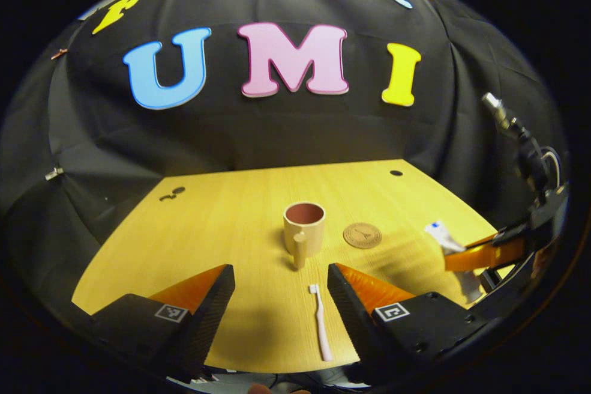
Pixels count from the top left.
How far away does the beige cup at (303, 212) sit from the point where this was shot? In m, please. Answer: 0.375 metres
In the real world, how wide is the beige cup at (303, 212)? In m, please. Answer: 0.072 metres
